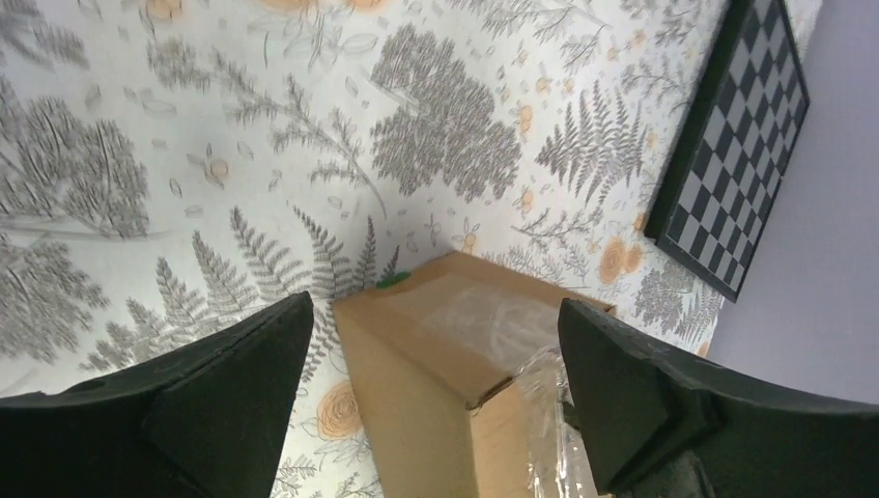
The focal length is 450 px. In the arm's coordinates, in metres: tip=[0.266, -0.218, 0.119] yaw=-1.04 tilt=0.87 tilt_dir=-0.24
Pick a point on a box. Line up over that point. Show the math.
Box: at (444, 332)
Where the gripper would land: (303, 242)
Offset right in the image: about 0.032 m
Offset up in the image: about -0.031 m
Image right, in the arm's axes = (cos(yaw), sin(yaw)) = (cos(-1.04), sin(-1.04)) = (0.506, -0.862)
Image up, in the arm's axes = (-sin(yaw), cos(yaw)) = (0.862, 0.506)
Move = offset right * image right + offset up * image up = 0.032 * (0.506, -0.862) + (-0.031) * (0.862, 0.506) = (-0.011, -0.043) m
Goal = tip + move = (0.266, -0.218) + (-0.011, -0.043) = (0.255, -0.261) m
Distance to move = sqrt((-0.011)^2 + (-0.043)^2) = 0.044 m
Lined up to begin with (within 0.02 m)? 0.044 >= 0.02, so no
